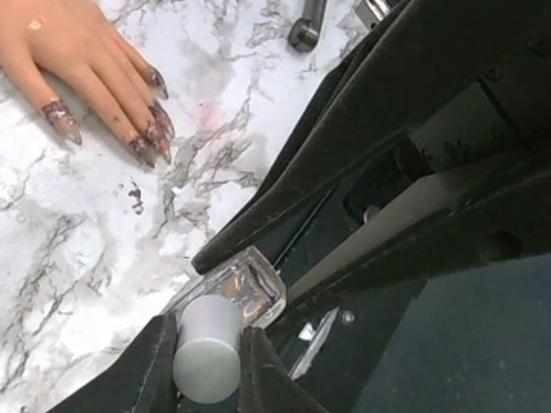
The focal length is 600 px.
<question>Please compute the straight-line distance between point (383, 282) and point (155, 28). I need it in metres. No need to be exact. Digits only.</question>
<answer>0.41</answer>
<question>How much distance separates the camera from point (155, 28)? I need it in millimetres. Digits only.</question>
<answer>499</answer>
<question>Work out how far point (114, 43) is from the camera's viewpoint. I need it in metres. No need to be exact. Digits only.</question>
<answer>0.44</answer>
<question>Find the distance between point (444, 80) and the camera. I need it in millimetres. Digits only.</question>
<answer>122</answer>
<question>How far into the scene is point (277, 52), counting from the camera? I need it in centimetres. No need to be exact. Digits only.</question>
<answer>56</answer>
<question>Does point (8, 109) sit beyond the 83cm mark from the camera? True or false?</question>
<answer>false</answer>
